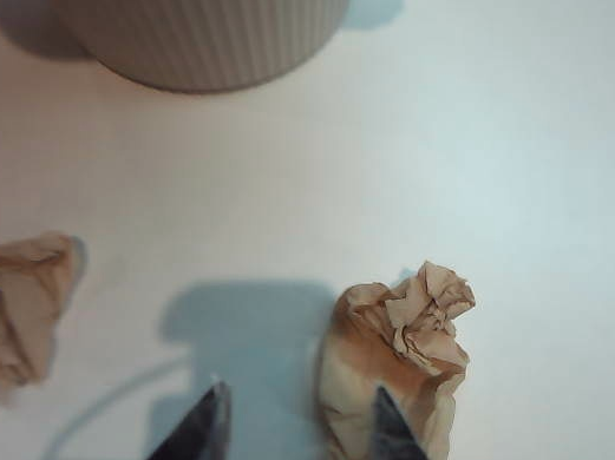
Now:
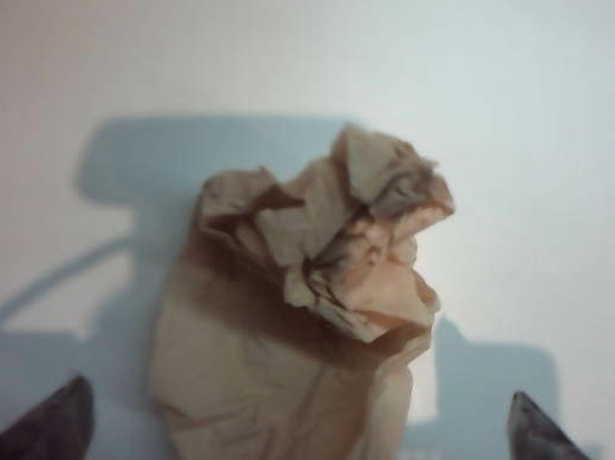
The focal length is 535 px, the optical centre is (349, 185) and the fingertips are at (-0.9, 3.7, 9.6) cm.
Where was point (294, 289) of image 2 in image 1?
[398, 342]
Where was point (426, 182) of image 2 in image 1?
[462, 288]
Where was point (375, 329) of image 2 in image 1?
[437, 368]
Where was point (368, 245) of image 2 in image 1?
[435, 319]
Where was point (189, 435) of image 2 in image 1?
[340, 424]
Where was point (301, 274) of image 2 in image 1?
[401, 334]
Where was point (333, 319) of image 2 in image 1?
[416, 361]
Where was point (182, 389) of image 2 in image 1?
[336, 398]
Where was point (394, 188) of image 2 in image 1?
[447, 291]
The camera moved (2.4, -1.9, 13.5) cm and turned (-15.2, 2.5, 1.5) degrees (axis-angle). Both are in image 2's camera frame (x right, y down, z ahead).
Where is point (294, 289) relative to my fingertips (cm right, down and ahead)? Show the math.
Same point in image 1: (398, 342)
Lens distortion: small
Corrected for the turn = (398, 342) rotated by (15.2, -2.5, -1.5) degrees = (375, 195)
Shift in y = 195 − 289 = -94 px
Pixels from centre = 195 − 185 = 10 px
Depth = (focal length × move down − pixels from centre × move ahead) / shift = (535 × (-1.9) − 10 × 13.5) / (-94) = (-1016.5 − 135) / (-94) = -1151.5 / (-94) = 12.2 cm
Right of the camera = (x − centre x) × depth / focal length = (294 − 349) × 12.2 / 535 = -1.3 cm
Down from the camera = (y − centre y) × depth / focal length = (289 − 185) × 12.2 / 535 = 2.4 cm
Offset = (right, down, depth) − fingertips = (-1.3, 2.4, 12.2) − (-0.9, 3.7, 9.6) = (-0.4, -1.3, 2.6) cm
Between the fingers? no
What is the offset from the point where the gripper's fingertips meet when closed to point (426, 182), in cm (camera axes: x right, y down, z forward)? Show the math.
Same point in image 1: (462, 288)
Lens distortion: small
Corrected for the turn = (462, 288) rotated by (15.2, -2.5, -1.5) degrees = (437, 142)
Shift in y = 142 − 182 = -40 px
Pixels from centre = 142 − 185 = -43 px
Depth = (focal length × move down − pixels from centre × move ahead) / shift = (535 × (-1.9) − (-43) × 13.5) / (-40) = (-1016.5 − (-580.5)) / (-40) = -436 / (-40) = 10.9 cm
Right of the camera = (x − centre x) × depth / focal length = (426 − 349) × 10.9 / 535 = 1.6 cm
Down from the camera = (y − centre y) × depth / focal length = (182 − 185) × 10.9 / 535 = -0.1 cm
Offset = (right, down, depth) − fingertips = (1.6, -0.1, 10.9) − (-0.9, 3.7, 9.6) = (2.5, -3.8, 1.3) cm
Between the fingers? no
